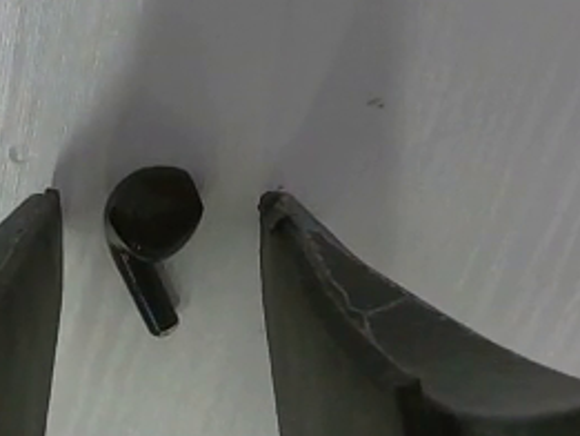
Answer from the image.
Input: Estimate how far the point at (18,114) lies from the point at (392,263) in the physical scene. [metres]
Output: 0.071 m
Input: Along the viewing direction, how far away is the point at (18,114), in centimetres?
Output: 14.3 cm
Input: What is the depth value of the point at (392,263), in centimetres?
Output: 16.0 cm
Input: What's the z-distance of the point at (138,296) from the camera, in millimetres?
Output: 155 mm
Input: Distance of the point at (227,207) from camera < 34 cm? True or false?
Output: true
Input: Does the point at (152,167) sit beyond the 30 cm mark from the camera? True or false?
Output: false
